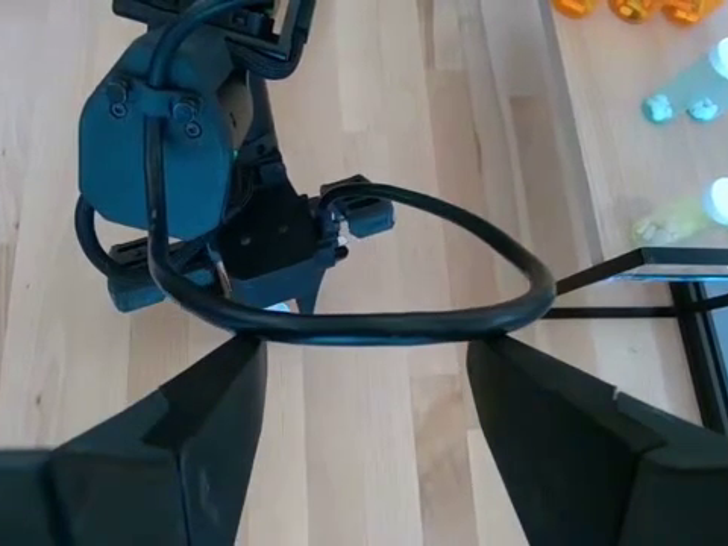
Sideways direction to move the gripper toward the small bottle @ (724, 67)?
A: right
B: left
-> A
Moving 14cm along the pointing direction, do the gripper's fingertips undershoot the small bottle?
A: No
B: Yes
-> B
